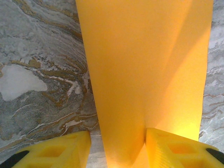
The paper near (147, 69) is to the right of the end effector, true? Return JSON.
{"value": true}
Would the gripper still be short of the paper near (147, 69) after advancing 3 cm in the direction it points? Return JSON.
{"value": false}
